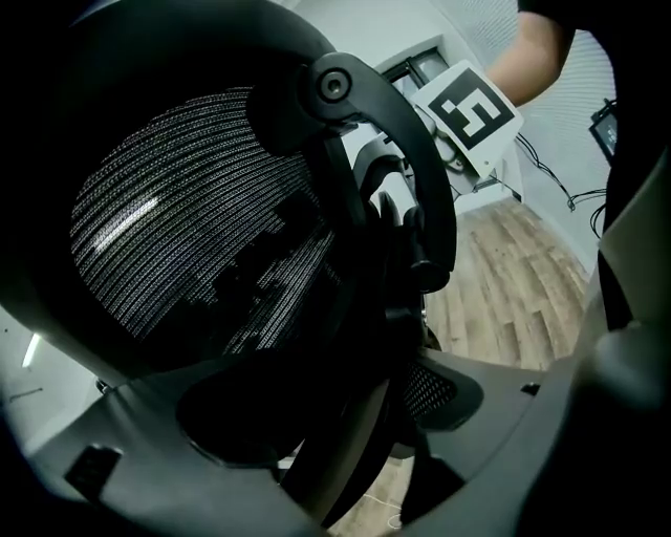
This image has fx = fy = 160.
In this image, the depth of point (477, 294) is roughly 875mm.
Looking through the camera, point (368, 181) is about 181mm away.
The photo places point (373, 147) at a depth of 153mm.
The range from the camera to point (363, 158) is 166mm.
